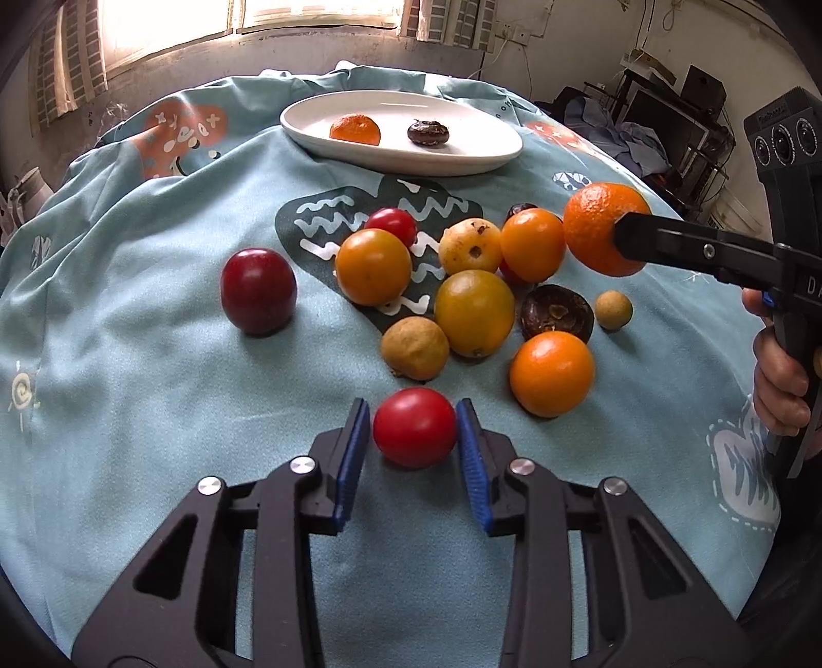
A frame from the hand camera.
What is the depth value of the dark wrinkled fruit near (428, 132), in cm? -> 27.1 centimeters
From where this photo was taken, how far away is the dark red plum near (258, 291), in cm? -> 12.4 centimeters
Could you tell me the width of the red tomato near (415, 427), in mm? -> 30 millimeters
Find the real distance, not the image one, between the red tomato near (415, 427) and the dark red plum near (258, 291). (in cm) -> 8.6 centimeters
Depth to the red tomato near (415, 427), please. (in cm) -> 10.3 centimeters
